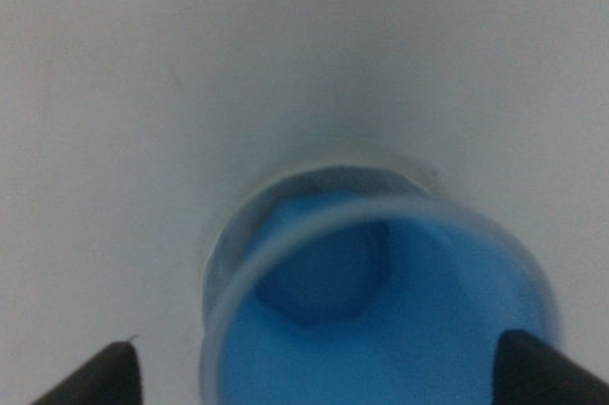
* **the cup at pixel column 376, row 336 ahead of fingertips along the gripper's pointing direction:** 70 millimeters
* **L/R of the cup at pixel column 376, row 336 w.r.t. gripper:** Right
